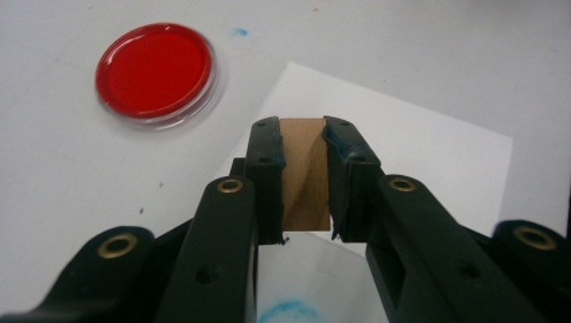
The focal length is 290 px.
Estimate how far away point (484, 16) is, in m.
0.21
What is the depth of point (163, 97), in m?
0.18
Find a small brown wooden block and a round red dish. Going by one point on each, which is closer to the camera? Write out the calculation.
Small brown wooden block: at (305, 172), depth ~ 10.3 cm
Round red dish: at (156, 72), depth ~ 19.2 cm
Comparison: 10.3 < 19.2
Answer: small brown wooden block
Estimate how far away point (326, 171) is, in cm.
10.3
